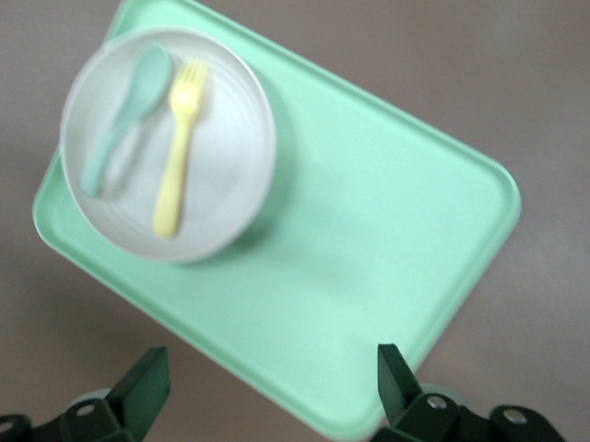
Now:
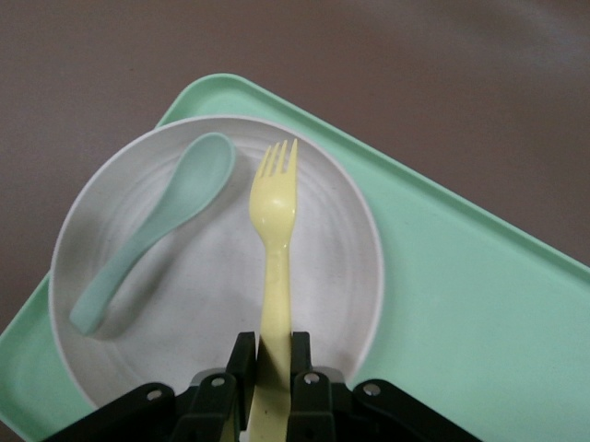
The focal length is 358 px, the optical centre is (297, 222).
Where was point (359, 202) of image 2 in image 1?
[258, 87]
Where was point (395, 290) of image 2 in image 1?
[297, 153]
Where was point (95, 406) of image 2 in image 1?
[106, 239]
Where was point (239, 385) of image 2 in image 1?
on the gripper
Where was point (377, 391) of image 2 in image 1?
on the gripper
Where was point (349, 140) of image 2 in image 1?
[256, 36]
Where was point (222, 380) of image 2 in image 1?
on the gripper
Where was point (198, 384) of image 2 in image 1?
on the gripper
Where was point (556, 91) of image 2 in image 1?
out of view
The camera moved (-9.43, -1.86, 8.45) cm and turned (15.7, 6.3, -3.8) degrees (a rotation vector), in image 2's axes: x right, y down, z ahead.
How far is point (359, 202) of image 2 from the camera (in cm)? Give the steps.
Same point in image 1: (258, 87)
Lens distortion: small
With the camera's turn undone = (258, 87) rotated by (-15.7, -6.3, 3.8) degrees = (227, 186)
Shift in x = 227 - 359 = -132 px
Pixels from centre = 227 - 297 = -70 px
Depth = (focal length × move right - pixels from centre × move ahead) / shift = (358 × (-9.43) - (-70) × 8.45) / (-132) = (-3375.94 - (-591.5)) / (-132) = -2784.44 / (-132) = 21.1 cm
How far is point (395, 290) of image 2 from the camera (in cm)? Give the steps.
Same point in image 1: (297, 153)
Lens distortion: small
With the camera's turn undone = (297, 153) rotated by (-15.7, -6.3, 3.8) degrees = (259, 251)
Shift in x = 259 - 395 = -136 px
Pixels from centre = 259 - 297 = -38 px
Depth = (focal length × move right - pixels from centre × move ahead) / shift = (358 × (-9.43) - (-38) × 8.45) / (-136) = (-3375.94 - (-321.1)) / (-136) = -3054.84 / (-136) = 22.5 cm
